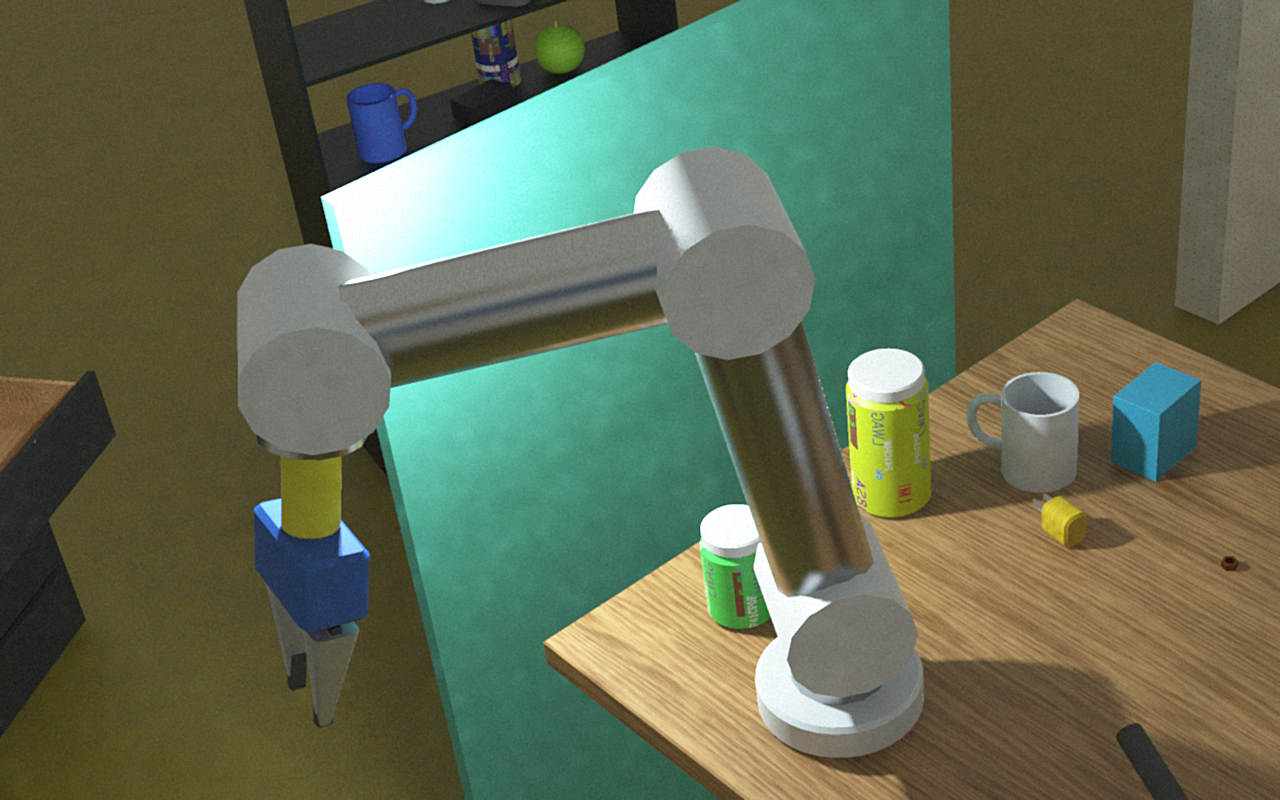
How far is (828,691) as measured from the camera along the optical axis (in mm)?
1533

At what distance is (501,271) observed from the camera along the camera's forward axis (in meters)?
1.33

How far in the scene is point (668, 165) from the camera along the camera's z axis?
136.5cm

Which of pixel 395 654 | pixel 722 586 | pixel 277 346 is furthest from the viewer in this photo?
pixel 395 654

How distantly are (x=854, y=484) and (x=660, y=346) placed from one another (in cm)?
26.8

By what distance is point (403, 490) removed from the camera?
5.908 feet

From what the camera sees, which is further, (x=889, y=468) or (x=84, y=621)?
(x=84, y=621)

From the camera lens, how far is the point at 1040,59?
405.0 cm

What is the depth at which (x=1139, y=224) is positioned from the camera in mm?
3477

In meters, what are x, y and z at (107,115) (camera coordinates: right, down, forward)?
(-1.209, -0.646, 4.338)

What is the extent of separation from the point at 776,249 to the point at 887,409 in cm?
47.2

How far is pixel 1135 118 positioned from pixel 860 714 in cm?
251.6

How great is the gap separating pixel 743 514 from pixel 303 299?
19.91 inches

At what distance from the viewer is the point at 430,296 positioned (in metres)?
1.33

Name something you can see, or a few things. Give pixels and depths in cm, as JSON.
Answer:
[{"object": "jar", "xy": [732, 568], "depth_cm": 165.9}, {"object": "plug", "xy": [1062, 520], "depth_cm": 173.1}]

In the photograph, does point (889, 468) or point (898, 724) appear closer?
point (898, 724)

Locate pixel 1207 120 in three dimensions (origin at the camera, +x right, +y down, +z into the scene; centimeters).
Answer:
(89.4, -44.0, 301.0)

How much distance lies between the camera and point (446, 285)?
52.50 inches
